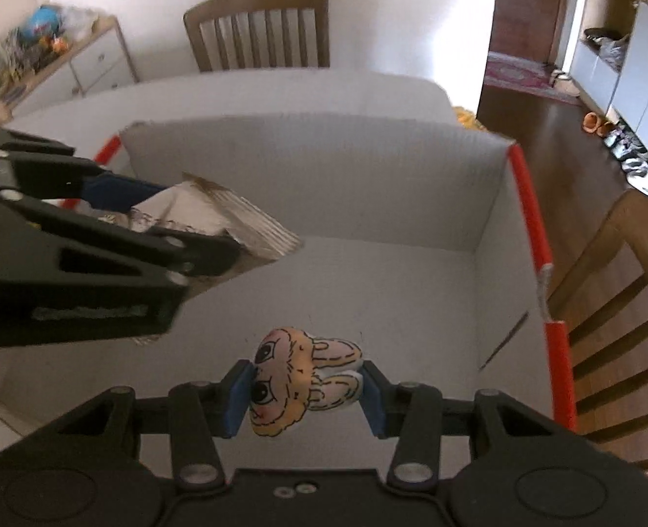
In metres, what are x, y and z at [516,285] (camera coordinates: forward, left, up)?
(0.170, -0.100, -0.010)

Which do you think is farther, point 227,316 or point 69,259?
point 227,316

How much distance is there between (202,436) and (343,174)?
0.660 ft

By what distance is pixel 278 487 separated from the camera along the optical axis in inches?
2.04

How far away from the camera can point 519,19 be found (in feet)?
6.453

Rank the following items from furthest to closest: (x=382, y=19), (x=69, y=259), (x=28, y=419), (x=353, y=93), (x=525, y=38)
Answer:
(x=525, y=38) → (x=382, y=19) → (x=353, y=93) → (x=28, y=419) → (x=69, y=259)

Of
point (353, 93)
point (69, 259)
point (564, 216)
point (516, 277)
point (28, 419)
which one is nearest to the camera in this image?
point (69, 259)

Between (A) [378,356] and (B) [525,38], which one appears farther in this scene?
(B) [525,38]

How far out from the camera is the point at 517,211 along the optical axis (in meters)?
0.175

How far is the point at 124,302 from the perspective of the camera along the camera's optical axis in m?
0.086

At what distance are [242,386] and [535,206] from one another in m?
0.156

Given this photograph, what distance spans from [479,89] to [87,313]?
1365mm

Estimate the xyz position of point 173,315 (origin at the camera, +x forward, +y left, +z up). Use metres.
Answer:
(0.104, 0.046, -0.016)

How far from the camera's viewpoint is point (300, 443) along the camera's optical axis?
0.645ft

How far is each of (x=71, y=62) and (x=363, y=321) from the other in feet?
3.885

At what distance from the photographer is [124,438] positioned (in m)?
0.062

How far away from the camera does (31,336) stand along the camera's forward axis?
64 millimetres

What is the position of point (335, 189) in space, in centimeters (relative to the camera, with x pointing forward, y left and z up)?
(25.0, -0.8, 5.2)

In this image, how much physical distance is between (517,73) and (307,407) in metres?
2.811

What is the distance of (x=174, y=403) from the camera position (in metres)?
0.080

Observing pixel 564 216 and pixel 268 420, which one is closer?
pixel 268 420

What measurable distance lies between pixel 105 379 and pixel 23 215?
0.193 metres

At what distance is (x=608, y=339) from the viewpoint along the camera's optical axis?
0.920 metres
